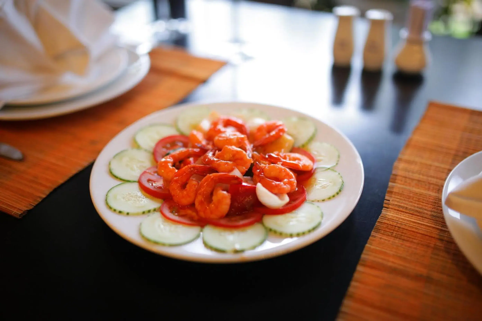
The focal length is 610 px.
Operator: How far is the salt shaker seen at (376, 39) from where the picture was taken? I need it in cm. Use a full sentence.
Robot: The estimated depth of the salt shaker seen at (376, 39) from the camera is 78.7 centimetres.
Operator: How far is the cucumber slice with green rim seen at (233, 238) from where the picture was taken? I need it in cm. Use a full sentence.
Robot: The estimated depth of the cucumber slice with green rim seen at (233, 238) from the camera is 46.0 centimetres.
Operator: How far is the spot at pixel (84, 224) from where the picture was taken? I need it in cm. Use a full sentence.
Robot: The estimated depth of the spot at pixel (84, 224) from the camera is 52.6 centimetres.
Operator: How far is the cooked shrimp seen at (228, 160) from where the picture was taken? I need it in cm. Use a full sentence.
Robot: The estimated depth of the cooked shrimp seen at (228, 160) from the camera is 52.5 centimetres.
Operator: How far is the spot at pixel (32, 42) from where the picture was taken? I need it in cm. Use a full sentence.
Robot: The estimated depth of the spot at pixel (32, 42) from the camera is 65.9 centimetres.
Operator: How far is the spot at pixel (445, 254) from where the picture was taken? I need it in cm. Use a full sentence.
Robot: The estimated depth of the spot at pixel (445, 254) from the camera is 47.7 centimetres.
